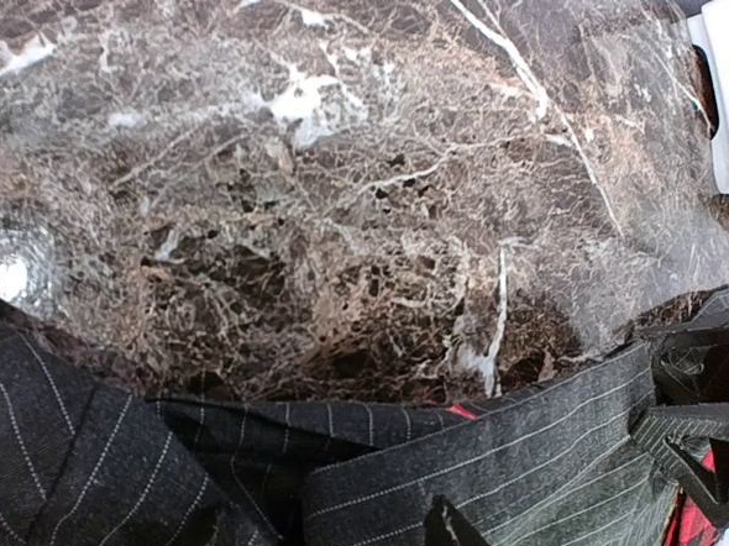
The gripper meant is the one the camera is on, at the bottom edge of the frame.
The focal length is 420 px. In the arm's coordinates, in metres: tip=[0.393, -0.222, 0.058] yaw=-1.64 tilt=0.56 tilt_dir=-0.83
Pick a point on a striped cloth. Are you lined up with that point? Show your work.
Striped cloth: at (79, 487)
Where the gripper would land: (331, 520)
Error right in the picture ≈ -0.057 m
Error up in the picture ≈ 0.015 m
Picture right, in the arm's axes = (cos(yaw), sin(yaw)) = (cos(-1.64), sin(-1.64)) = (-0.069, -0.998)
Picture up, in the arm's axes = (-sin(yaw), cos(yaw)) = (0.998, -0.069)
Move = error right * picture right + error up * picture up = -0.057 * (-0.069, -0.998) + 0.015 * (0.998, -0.069) = (0.019, 0.056) m
Target = tip + move = (0.393, -0.222) + (0.019, 0.056) = (0.412, -0.166) m
Length of the move = sqrt(0.019^2 + 0.056^2) = 0.059 m
Lined up (within 0.02 m)? 0.059 >= 0.02, so no
